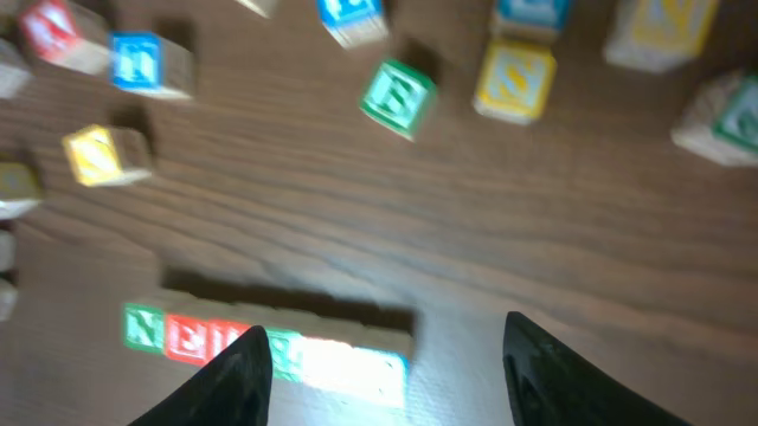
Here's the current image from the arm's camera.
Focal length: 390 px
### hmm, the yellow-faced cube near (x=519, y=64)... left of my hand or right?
Right for the yellow-faced cube near (x=519, y=64).

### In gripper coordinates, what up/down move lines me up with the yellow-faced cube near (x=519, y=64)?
Go 59 mm up.

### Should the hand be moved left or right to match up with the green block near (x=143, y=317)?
Looks like left.

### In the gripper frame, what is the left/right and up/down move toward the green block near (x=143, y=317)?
The gripper should go 147 mm left and 90 mm down.

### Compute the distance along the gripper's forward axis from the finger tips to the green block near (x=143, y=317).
118 mm more.

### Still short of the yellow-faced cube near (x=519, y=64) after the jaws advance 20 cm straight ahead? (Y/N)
N

